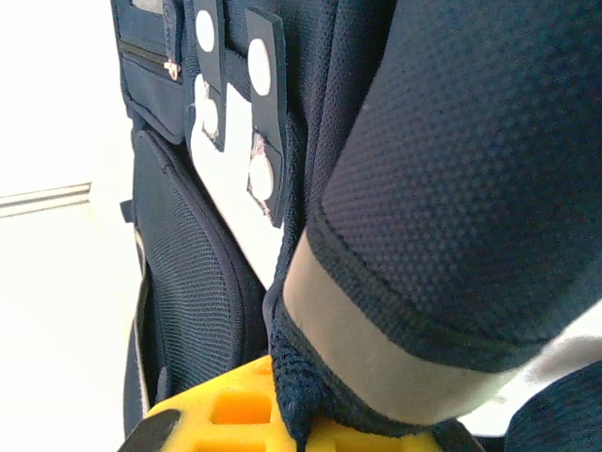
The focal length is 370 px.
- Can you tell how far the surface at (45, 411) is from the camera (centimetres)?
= 59.3
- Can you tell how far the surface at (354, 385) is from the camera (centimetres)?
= 6.0
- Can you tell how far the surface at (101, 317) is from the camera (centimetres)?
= 67.6
